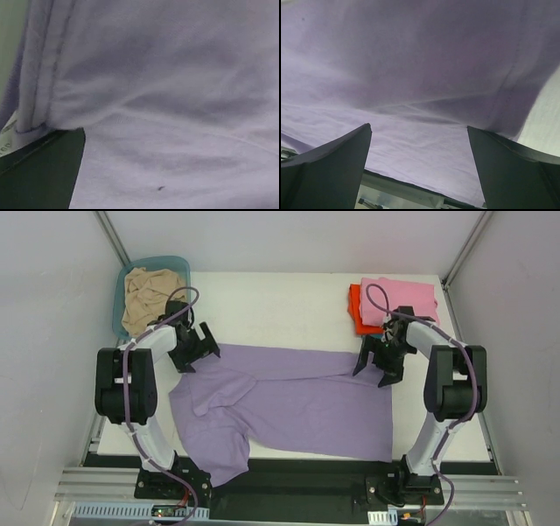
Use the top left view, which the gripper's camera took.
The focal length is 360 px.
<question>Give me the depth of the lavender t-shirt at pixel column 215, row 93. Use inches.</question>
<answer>6.2 in</answer>
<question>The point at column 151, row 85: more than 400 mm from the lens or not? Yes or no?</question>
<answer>no</answer>
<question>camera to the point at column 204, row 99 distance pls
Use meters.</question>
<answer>0.160 m</answer>
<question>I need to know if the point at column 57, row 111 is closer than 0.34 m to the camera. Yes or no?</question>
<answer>yes</answer>
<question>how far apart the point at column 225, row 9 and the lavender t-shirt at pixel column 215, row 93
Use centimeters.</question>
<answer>3.9 cm</answer>
